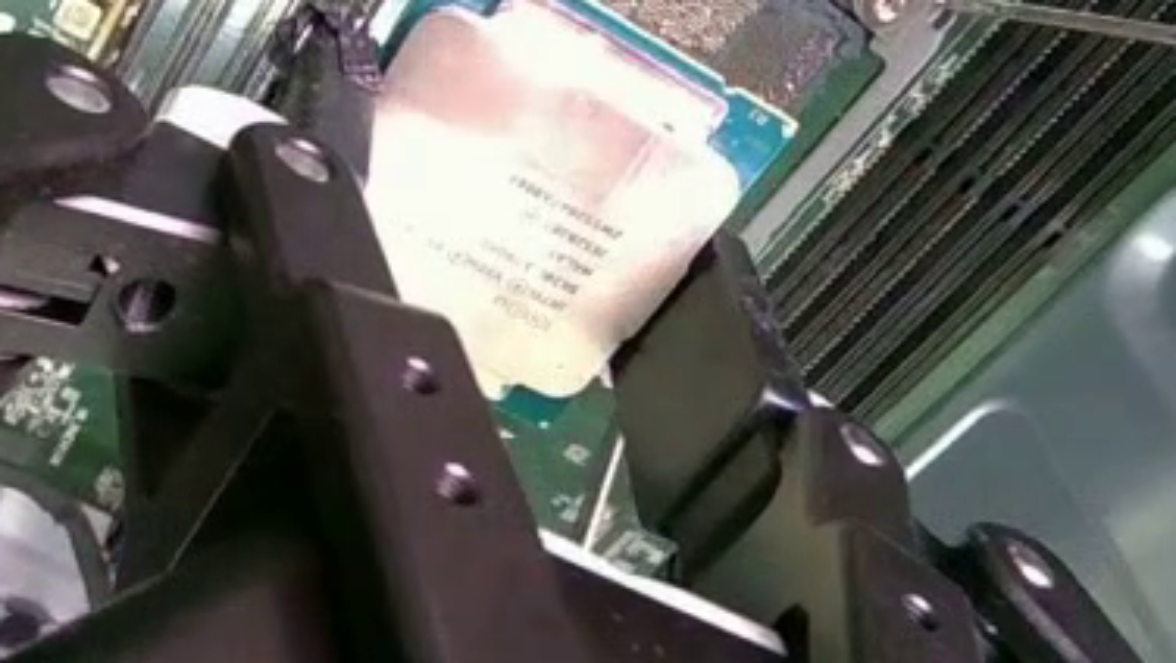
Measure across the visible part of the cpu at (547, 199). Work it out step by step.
Physical size ≈ 4.3 cm
Opposite edges: (377, 97), (677, 277)
Size in the image = sqrt((677 - 377)^2 + (277 - 97)^2) = 350 px
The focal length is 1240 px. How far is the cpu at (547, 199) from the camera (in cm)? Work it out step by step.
Distance from the camera = focal length * physical size / size in the image = 1240 * 4.3 / 350 = 15.2 cm
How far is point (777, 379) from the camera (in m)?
0.131
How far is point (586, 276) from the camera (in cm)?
15.2
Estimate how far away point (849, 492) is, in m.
0.115
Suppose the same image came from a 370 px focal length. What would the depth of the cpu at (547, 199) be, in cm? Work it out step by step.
Distance from the camera = focal length * physical size / size in the image = 370 * 4.3 / 350 = 4.5 cm
